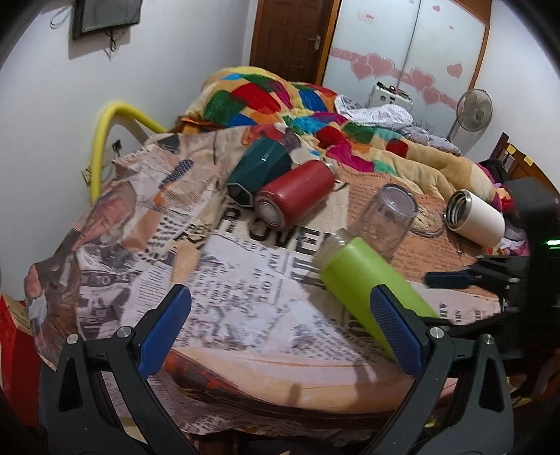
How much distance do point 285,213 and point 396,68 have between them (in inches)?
85.28

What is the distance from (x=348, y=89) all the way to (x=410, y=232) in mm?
1988

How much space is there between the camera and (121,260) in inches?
11.05

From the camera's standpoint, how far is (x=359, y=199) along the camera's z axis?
338 mm

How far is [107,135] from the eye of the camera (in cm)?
80.7

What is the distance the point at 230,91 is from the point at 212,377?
2.504ft

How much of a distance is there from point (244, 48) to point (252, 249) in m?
2.905

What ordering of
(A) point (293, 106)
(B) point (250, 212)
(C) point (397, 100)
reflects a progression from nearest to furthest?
(B) point (250, 212)
(A) point (293, 106)
(C) point (397, 100)

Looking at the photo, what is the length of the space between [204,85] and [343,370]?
3.690ft

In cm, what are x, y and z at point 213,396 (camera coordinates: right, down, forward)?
(-6.9, 17.7, 16.2)

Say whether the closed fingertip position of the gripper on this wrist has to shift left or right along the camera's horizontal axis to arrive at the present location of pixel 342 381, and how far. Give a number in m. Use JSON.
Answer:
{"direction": "right", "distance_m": 0.062}

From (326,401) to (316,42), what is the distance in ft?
9.426

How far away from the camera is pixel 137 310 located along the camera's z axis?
0.204 meters

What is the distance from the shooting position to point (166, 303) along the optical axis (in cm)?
8.6

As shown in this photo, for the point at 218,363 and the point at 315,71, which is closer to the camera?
the point at 218,363

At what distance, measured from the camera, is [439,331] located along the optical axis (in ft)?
0.199

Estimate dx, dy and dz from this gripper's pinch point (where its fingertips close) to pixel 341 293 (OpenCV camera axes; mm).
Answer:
(60, 31, 66)

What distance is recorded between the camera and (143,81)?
0.902 metres

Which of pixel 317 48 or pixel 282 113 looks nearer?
pixel 282 113

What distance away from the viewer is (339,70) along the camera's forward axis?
1.601 meters

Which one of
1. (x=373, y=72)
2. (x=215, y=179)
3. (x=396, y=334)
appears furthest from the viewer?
(x=373, y=72)

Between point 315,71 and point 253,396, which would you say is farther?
point 315,71

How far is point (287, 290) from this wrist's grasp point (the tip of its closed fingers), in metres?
0.105

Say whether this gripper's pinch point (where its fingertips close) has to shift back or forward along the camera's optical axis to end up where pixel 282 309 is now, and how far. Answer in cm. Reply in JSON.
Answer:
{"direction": "forward", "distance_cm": 8.4}

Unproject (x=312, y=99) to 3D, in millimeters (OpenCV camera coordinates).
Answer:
(147, -572, 854)

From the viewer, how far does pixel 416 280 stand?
250 millimetres

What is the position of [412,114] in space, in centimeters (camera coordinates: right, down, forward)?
(132.4, -112.0, 165.4)
